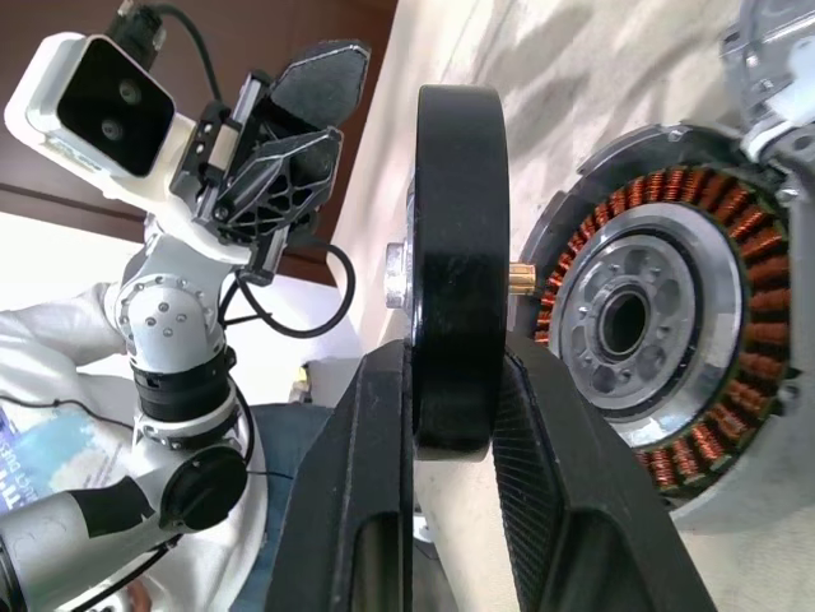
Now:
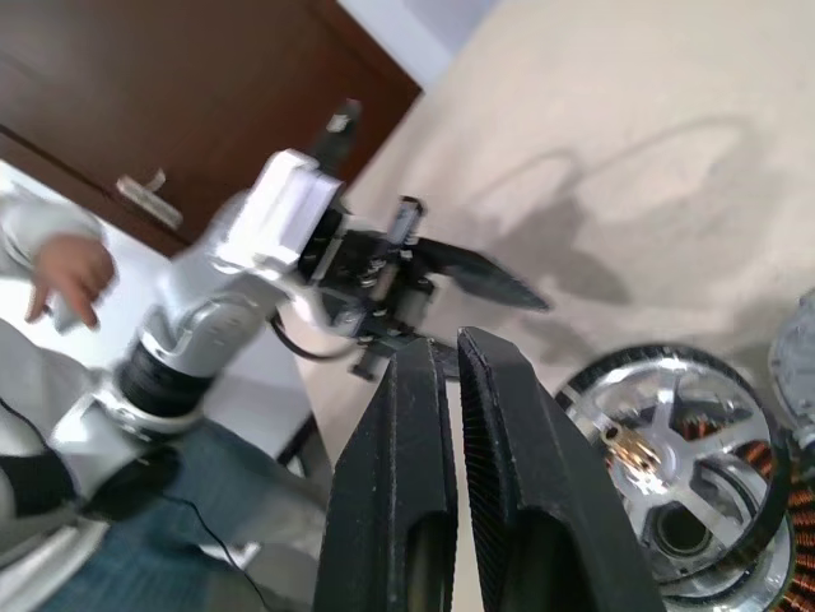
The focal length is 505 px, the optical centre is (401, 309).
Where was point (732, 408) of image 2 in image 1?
moved
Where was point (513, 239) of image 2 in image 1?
hidden
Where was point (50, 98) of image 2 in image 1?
hidden
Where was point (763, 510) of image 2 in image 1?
moved
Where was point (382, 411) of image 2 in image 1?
on the gripper
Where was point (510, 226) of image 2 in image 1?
hidden
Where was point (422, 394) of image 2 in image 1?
on the gripper
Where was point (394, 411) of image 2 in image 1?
on the gripper
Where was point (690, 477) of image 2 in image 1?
moved
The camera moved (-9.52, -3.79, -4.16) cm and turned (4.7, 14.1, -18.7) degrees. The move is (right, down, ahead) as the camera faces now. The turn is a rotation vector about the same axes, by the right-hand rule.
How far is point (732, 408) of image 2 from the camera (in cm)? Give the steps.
Match in image 1: it moved, so can't triangulate
Depth by eye: about 14.9 cm
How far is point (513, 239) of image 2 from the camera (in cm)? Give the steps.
Match in image 1: hidden, so can't triangulate
Depth by eye: about 35.7 cm
